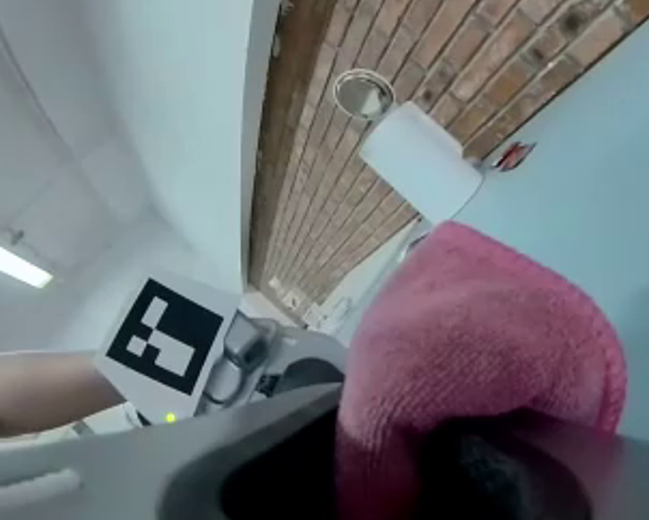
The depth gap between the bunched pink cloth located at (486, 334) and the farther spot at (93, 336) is 3.9 meters.
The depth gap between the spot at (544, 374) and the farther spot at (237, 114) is 1.0 meters.
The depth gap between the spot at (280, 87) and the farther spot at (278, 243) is 1.2 meters.
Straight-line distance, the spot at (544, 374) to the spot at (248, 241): 2.6 meters.
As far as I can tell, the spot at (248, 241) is 2.6 meters from the camera.
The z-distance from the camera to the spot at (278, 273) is 2.9 meters.
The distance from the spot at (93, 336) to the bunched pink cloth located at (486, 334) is 5.0 meters.
